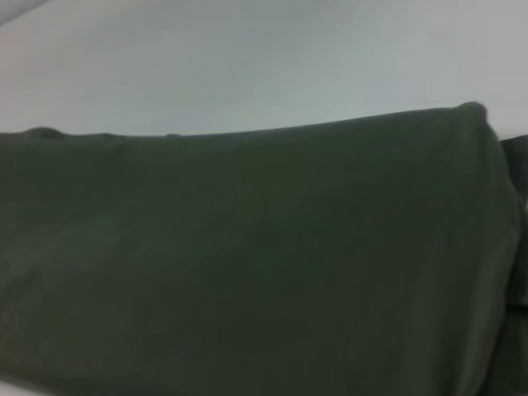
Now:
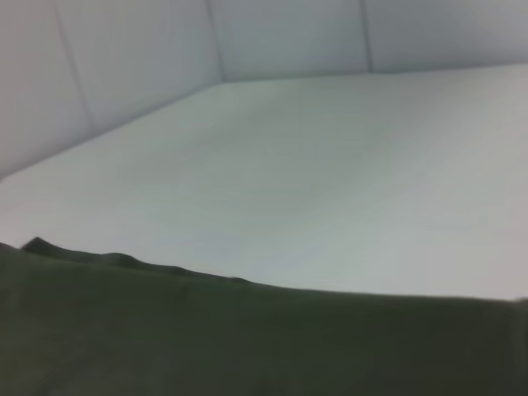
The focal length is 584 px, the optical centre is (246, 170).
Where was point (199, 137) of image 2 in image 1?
[108, 21]
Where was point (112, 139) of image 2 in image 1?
[7, 32]
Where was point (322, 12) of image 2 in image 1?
out of view
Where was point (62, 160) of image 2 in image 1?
out of view
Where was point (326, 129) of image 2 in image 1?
[252, 0]
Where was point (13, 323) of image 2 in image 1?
out of view
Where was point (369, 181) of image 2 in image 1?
[304, 56]
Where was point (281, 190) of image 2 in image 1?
[204, 75]
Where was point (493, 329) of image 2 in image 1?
[461, 222]
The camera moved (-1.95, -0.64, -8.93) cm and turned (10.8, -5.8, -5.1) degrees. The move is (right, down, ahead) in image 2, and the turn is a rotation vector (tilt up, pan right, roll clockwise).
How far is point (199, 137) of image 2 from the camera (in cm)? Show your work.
Same point in image 1: (108, 21)
Lens distortion: small
Corrected for the turn = (108, 21) rotated by (-10.8, 5.8, 5.1) degrees = (181, 127)
Disparity in x = 181 − 199 = -18 px
Pixels from centre = 181 − 246 = -65 px
Depth = (focal length × move right − pixels from centre × move ahead) / disparity = (584 × (-1.95) − (-65) × (-8.93)) / (-18) = (-1138.8 − 580.45) / (-18) = -1719.25 / (-18) = 95.5 cm
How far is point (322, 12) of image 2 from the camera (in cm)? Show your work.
Same point in image 1: out of view, so can't triangulate
Estimated depth ≈ 115.2 cm
